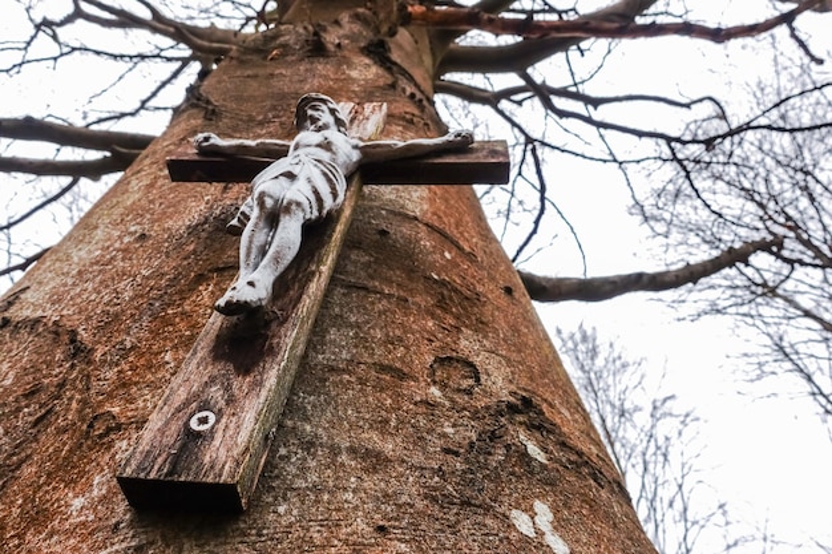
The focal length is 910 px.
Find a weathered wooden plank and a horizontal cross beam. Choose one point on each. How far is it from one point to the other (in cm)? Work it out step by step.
Weathered wooden plank: pixel (237, 377), depth ≈ 67.4 cm
Horizontal cross beam: pixel (386, 173), depth ≈ 100.2 cm
Difference in the image plane ≈ 21.3 cm
Depth difference = 100.2 - 67.4 = 32.8 cm
Total distance = √(difference in the image plane² + depth difference²) = √(21.3² + 32.8²) = 39.1 cm
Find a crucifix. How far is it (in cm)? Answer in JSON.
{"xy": [273, 288], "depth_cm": 75.4}
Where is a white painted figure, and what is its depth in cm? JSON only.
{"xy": [298, 189], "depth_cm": 82.8}
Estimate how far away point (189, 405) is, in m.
0.652
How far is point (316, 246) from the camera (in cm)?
82.3
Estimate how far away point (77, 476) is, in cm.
68.5
